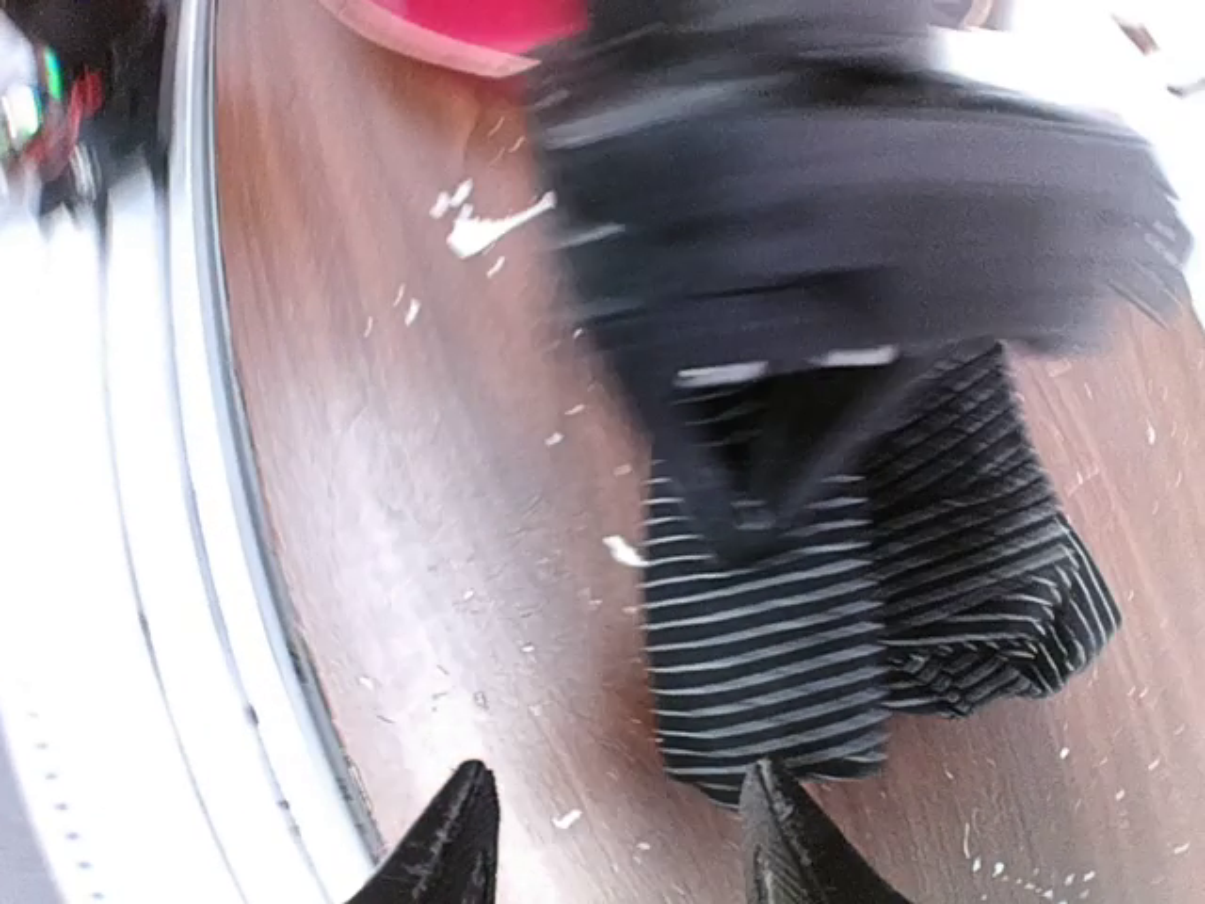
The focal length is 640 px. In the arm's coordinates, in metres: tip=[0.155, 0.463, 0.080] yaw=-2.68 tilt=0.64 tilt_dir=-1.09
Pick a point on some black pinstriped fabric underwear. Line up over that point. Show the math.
Black pinstriped fabric underwear: at (934, 584)
Where the gripper would land: (623, 719)
Error right in the picture ≈ 0.075 m
Error up in the picture ≈ 0.031 m
Picture right, in the arm's axes = (cos(yaw), sin(yaw)) = (cos(-2.68), sin(-2.68)) = (-0.895, -0.445)
Picture up, in the arm's axes = (-sin(yaw), cos(yaw)) = (0.445, -0.895)
Move = error right · picture right + error up · picture up = 0.075 · (-0.895, -0.445) + 0.031 · (0.445, -0.895) = (-0.053, -0.061) m
New position = tip + move = (0.155, 0.463) + (-0.053, -0.061) = (0.102, 0.402) m
Length of the move = √((-0.053)² + (-0.061)²) = 0.081 m
Lined up already (within 0.02 m)? 0.081 ≥ 0.02, so no
